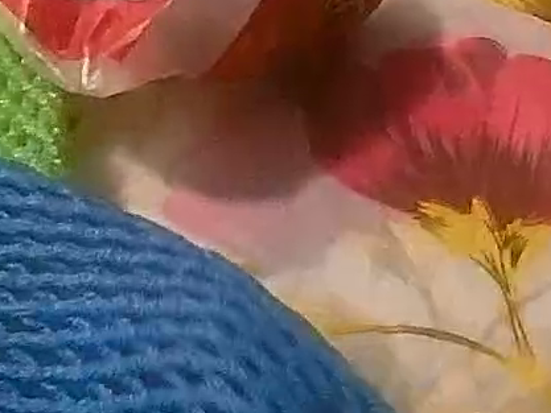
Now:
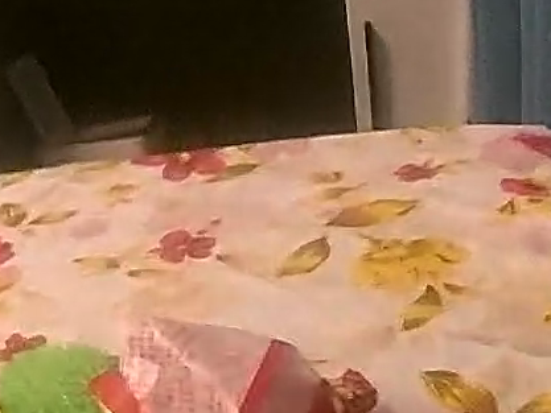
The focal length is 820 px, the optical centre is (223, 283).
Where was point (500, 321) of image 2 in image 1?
out of view
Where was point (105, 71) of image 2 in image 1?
out of view
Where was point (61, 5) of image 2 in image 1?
out of view
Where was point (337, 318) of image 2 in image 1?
out of view
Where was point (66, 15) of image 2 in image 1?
out of view
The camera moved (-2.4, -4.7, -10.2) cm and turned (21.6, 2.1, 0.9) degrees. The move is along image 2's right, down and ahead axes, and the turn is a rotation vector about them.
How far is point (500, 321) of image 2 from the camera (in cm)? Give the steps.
Match in image 1: out of view, so can't triangulate
Depth by eye ≈ 37.0 cm
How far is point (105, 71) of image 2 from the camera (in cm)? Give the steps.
Match in image 1: out of view, so can't triangulate
Depth by eye ≈ 164.4 cm
